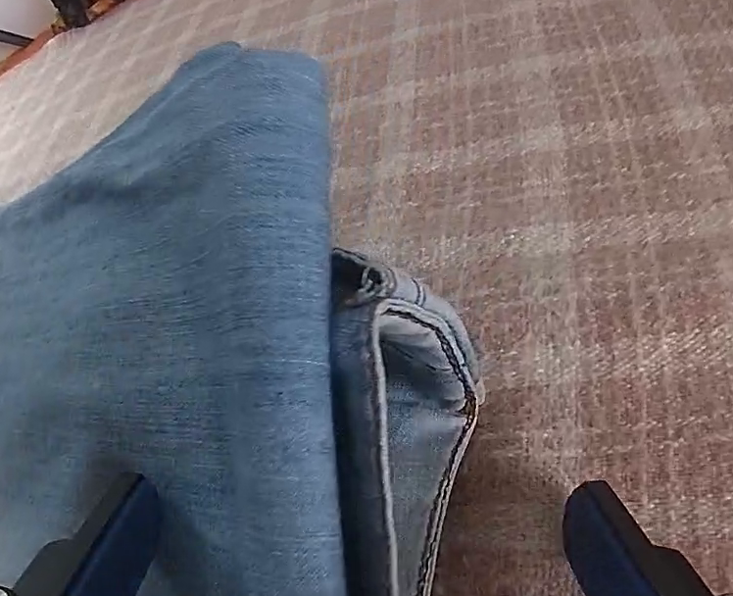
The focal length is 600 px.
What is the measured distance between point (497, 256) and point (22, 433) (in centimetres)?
13.8

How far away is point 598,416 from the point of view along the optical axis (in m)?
0.129

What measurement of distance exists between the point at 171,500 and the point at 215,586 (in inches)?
0.77

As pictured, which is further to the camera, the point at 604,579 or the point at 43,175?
the point at 43,175

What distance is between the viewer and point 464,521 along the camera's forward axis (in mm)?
128

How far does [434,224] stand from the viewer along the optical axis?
0.581 ft

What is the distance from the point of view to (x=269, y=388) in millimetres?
103

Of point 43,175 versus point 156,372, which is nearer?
point 156,372

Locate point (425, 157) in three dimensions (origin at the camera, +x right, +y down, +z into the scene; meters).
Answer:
(0.020, -0.046, 0.195)

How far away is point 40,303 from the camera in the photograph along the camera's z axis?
150 mm

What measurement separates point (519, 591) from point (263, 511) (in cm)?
5.9

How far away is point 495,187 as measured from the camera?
176 mm

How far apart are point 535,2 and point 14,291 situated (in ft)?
0.726

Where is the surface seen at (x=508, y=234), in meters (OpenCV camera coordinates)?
(0.040, -0.018, 0.165)

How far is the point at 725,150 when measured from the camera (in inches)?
5.93

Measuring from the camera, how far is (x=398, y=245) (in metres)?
0.178

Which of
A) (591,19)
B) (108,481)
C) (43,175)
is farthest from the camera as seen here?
(43,175)

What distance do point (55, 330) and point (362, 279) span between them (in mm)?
87

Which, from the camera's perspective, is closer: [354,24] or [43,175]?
[354,24]

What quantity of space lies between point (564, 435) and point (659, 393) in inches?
0.96

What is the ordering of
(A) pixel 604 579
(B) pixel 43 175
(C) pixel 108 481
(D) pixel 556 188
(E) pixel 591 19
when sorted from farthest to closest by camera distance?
(B) pixel 43 175
(E) pixel 591 19
(D) pixel 556 188
(C) pixel 108 481
(A) pixel 604 579

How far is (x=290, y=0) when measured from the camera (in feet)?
0.995

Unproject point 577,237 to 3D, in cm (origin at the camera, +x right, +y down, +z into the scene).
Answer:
(5.7, -1.7, 15.6)
